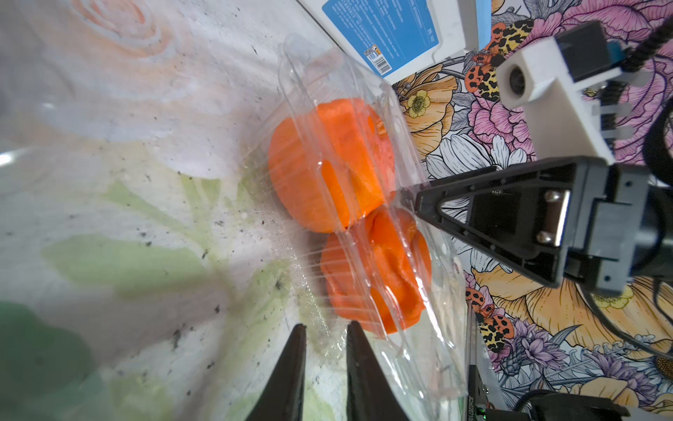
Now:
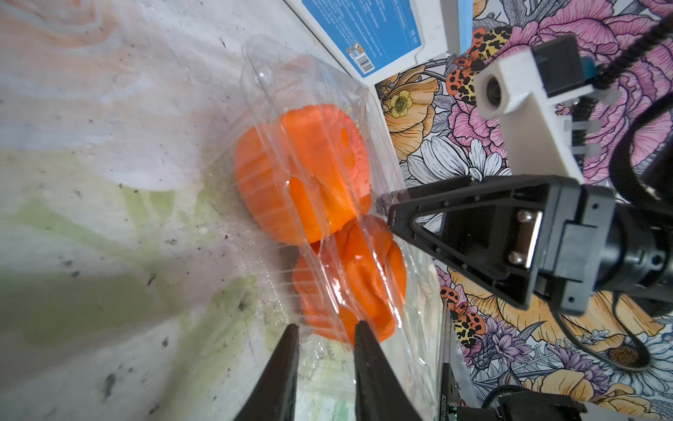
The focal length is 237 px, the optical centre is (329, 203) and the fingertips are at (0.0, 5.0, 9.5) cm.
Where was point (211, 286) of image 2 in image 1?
[252, 265]
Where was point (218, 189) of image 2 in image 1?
[253, 179]
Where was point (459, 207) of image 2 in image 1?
[485, 190]
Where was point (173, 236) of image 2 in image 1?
[220, 218]
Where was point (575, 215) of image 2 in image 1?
[606, 194]
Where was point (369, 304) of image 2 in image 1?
[395, 288]
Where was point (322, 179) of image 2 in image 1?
[351, 165]
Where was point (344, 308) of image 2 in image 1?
[373, 288]
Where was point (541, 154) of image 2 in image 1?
[568, 139]
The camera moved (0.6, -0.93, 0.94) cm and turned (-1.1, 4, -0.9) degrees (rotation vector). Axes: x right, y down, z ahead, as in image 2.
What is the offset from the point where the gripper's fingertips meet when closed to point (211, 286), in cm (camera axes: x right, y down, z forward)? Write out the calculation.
Match in image 1: (252, 265)
Lens distortion: small
Without the rotation = (252, 265) rotated by (1.1, -4, 0.9) degrees = (233, 260)
Disparity in y = 260 - 286 = -26 px
Pixels from centre = 260 - 203 = 57 px
Depth = (focal length · move down - pixels from centre · move ahead) / disparity = (237 · (-0.93) - 57 · 0.94) / (-26) = (-220.41 - 53.58) / (-26) = -273.99 / (-26) = 10.5 cm
Right of the camera ≈ -5.2 cm
Down from the camera ≈ 3.5 cm
From the fingertips = (right, down, depth) - fingertips = (-5.2, 3.5, 10.5) - (0.0, 5.0, 9.5) = (-5.2, -1.5, 1.0) cm
Would the fingertips close on that exact spot? no
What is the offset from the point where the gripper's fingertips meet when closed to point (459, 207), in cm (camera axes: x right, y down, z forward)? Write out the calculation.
Match in image 1: (485, 190)
Lens distortion: small, but non-square pixels can throw off triangulation
Depth by eye ≈ 13.3 cm
Right of the camera = (x - centre x) · depth / focal length = (459 - 329) · 13.3 / 237 = 7.3 cm
Down from the camera = (y - centre y) · depth / focal length = (207 - 203) · 13.3 / 237 = 0.2 cm
From the fingertips = (right, down, depth) - fingertips = (7.3, 0.2, 13.3) - (0.0, 5.0, 9.5) = (7.3, -4.8, 3.8) cm
Would the fingertips close on that exact spot? no
